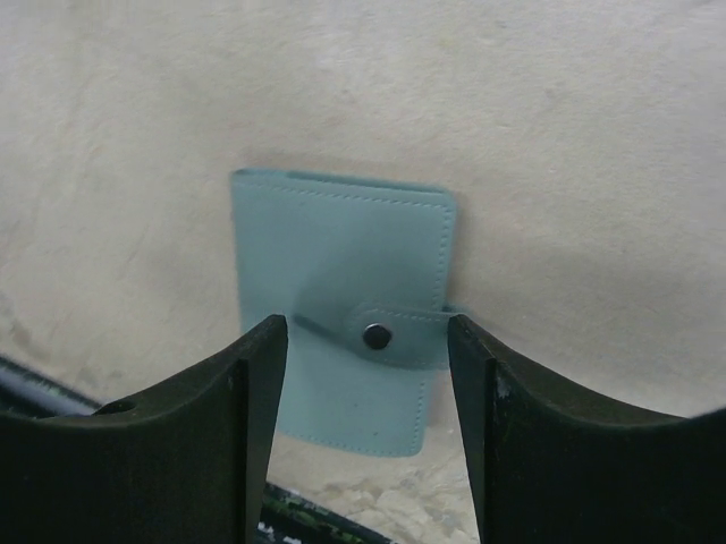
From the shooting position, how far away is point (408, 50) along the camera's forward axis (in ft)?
0.442

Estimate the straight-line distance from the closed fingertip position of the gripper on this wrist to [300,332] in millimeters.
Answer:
33

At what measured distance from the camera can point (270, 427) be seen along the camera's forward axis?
0.405 ft

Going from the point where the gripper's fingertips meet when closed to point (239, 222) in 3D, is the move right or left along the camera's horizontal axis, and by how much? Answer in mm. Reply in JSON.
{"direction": "left", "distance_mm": 45}

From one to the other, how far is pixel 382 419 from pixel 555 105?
0.420ft

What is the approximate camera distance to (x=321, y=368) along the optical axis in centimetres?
17.4

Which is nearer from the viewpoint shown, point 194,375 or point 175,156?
point 194,375

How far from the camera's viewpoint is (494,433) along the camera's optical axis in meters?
0.096

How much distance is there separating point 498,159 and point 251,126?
0.085 meters

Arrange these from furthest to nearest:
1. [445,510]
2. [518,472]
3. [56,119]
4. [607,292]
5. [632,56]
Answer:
1. [445,510]
2. [56,119]
3. [607,292]
4. [632,56]
5. [518,472]

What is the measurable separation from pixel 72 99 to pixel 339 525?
0.224m

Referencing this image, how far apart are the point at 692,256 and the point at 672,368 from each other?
41 mm

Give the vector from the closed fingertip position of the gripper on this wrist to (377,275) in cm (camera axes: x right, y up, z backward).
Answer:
(0.3, 1.7, -0.5)

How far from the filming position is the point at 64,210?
0.188 metres

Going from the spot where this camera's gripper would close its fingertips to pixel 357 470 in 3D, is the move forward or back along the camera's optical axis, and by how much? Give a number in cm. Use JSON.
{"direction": "forward", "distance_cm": 5.6}

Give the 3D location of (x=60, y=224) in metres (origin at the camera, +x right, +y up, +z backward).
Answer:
(-0.135, 0.023, -0.191)

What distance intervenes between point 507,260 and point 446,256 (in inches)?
0.88

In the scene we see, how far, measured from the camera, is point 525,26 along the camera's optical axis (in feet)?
0.412

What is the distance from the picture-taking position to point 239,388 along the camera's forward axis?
96mm

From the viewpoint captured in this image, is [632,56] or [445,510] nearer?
[632,56]

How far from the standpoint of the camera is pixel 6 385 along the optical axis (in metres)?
0.244

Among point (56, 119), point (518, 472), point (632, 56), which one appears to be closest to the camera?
point (518, 472)

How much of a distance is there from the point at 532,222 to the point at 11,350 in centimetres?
26.3

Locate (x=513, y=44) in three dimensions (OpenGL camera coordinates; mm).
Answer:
(41, 68, -128)

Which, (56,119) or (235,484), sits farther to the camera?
(56,119)

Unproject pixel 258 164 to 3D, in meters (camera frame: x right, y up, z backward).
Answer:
(-0.040, 0.041, -0.160)

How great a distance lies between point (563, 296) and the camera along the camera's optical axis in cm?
15.2
